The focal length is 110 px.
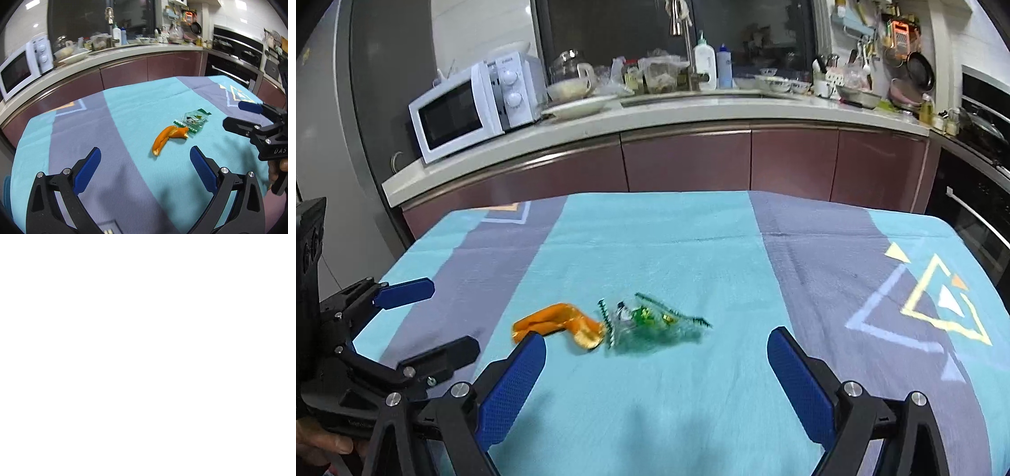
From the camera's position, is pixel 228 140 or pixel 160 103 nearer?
pixel 228 140

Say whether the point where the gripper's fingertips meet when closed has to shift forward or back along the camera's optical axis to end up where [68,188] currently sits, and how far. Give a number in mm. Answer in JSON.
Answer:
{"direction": "back", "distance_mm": 84}

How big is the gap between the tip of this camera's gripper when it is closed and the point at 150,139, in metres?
0.072

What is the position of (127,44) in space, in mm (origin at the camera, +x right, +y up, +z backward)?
(-202, 806, -1020)

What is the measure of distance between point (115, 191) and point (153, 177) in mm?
62

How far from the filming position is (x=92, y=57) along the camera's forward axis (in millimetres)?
535

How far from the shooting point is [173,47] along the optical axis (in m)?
0.821

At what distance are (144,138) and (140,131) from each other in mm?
18

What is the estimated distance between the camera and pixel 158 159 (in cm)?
17.1

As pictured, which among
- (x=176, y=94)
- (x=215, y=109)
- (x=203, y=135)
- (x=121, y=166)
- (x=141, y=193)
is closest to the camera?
(x=141, y=193)

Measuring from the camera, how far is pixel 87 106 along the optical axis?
0.285 metres

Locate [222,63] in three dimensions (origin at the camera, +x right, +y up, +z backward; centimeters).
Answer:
(103.6, 72.1, -109.3)

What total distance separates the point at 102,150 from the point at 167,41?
1479mm

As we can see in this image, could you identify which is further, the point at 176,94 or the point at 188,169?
the point at 176,94

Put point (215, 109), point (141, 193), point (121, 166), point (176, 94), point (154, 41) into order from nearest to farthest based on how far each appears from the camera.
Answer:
point (141, 193), point (121, 166), point (215, 109), point (176, 94), point (154, 41)

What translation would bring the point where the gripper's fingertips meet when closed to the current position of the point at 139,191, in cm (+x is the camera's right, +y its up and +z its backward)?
(-0.8, -7.2, -0.3)

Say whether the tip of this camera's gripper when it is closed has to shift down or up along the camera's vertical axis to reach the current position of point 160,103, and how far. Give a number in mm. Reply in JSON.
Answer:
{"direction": "up", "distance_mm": 69}

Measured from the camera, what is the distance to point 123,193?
13.0 centimetres

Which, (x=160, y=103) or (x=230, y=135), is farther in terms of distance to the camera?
(x=160, y=103)

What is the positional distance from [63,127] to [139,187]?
0.232 metres

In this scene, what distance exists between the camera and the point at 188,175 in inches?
5.69

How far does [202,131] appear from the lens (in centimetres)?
20.6

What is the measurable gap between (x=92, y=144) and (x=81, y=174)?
0.459ft

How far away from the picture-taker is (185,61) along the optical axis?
3.443 feet

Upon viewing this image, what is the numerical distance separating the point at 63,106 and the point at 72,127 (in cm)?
12.7

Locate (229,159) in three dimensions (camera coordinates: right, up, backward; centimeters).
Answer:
(15.5, -7.9, -14.9)

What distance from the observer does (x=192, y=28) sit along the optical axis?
1.323m
